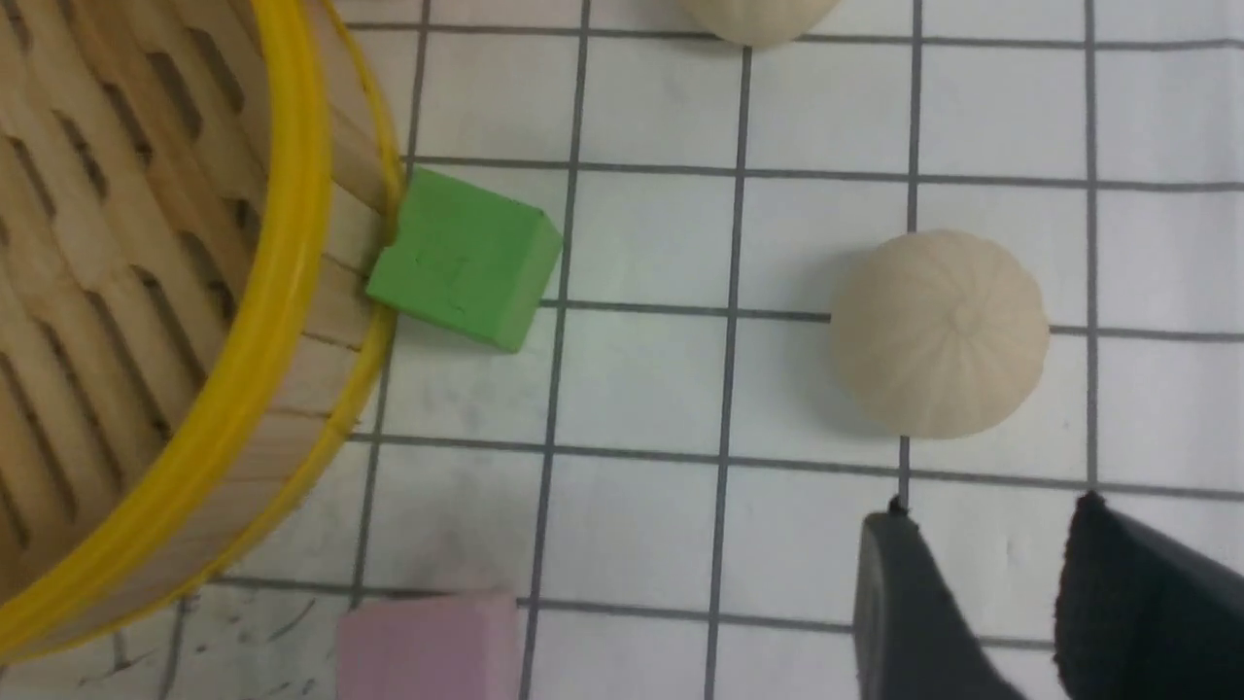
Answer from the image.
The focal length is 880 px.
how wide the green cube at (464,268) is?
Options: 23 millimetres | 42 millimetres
42 millimetres
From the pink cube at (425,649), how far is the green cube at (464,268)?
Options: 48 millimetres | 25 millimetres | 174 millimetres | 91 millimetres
91 millimetres
